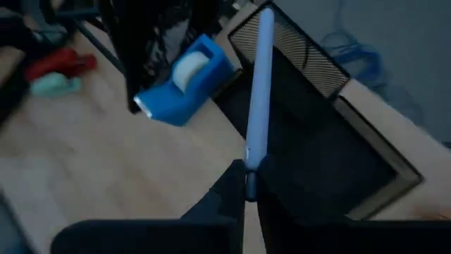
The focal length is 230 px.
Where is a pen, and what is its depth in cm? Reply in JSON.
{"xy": [260, 92], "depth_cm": 11.8}
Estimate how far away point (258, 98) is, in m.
0.117
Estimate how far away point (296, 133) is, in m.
0.272
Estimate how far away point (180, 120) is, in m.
0.330
